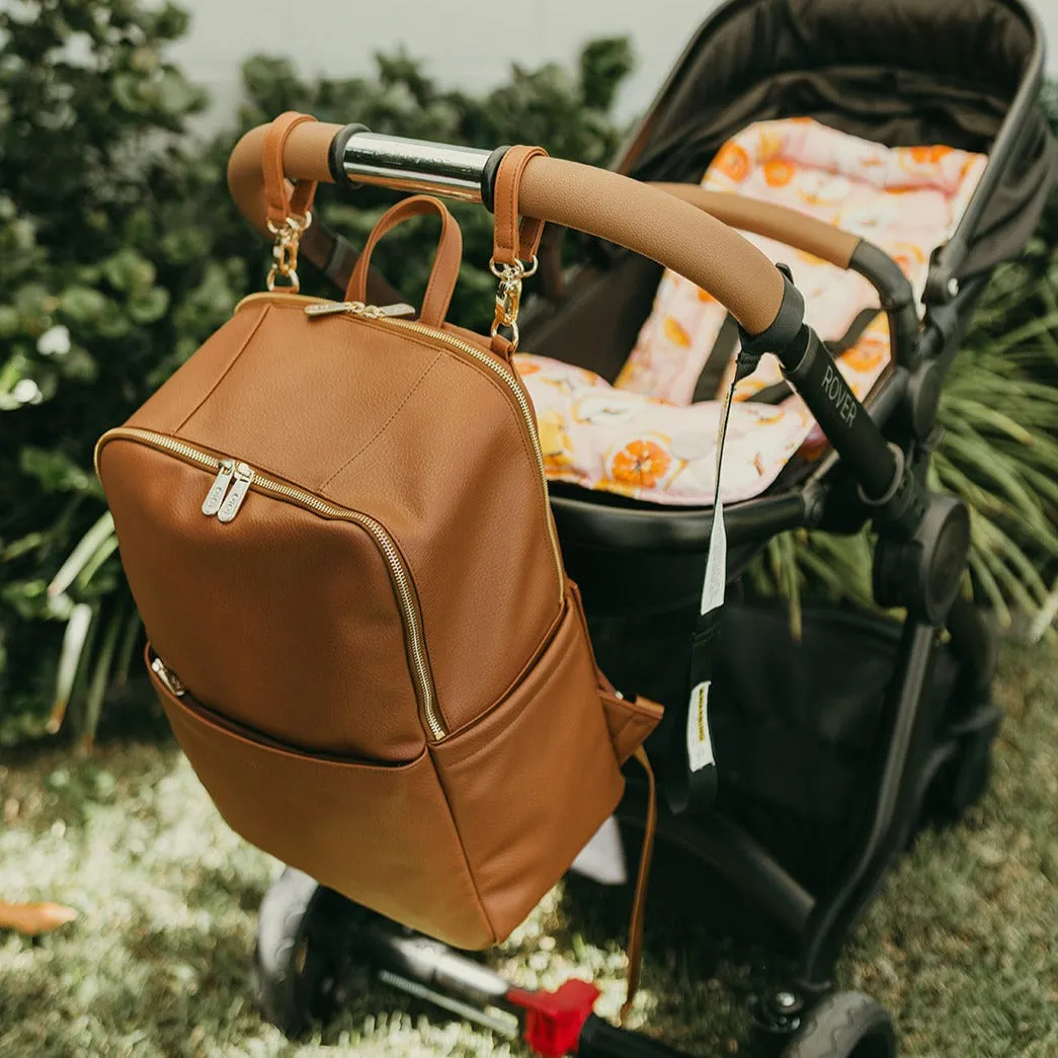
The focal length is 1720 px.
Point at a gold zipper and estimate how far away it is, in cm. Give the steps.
Location: (327, 512)
Endpoints: (120, 426), (444, 728)
Size in the image = √((444 − 120)² + (728 − 426)²) = 443 px
Physical size ≈ 27.6 cm
Distance = focal length × physical size ÷ size in the image = 1720 × 27.6 ÷ 443 = 107.2 cm
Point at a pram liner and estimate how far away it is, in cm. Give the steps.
Location: (697, 325)
Endpoints: (588, 487), (927, 147)
Size in the image = √((927 − 588)² + (487 − 147)²) = 480 px
Physical size ≈ 43.7 cm
Distance = focal length × physical size ÷ size in the image = 1720 × 43.7 ÷ 480 = 156.6 cm
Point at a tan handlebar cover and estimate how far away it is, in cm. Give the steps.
Location: (579, 211)
Endpoints: (240, 143), (782, 278)
Size in the image = √((782 − 240)² + (278 − 143)²) = 559 px
Physical size ≈ 34.6 cm
Distance = focal length × physical size ÷ size in the image = 1720 × 34.6 ÷ 559 = 106.5 cm
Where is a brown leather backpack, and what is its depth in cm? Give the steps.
Location: (370, 591)
Endpoints: (274, 128), (471, 947)
Size in the image = √((471 − 274)² + (947 − 128)²) = 842 px
Physical size ≈ 54.4 cm
Distance = focal length × physical size ÷ size in the image = 1720 × 54.4 ÷ 842 = 111.1 cm
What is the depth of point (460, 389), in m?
1.08
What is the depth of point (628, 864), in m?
1.46
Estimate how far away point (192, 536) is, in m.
1.09
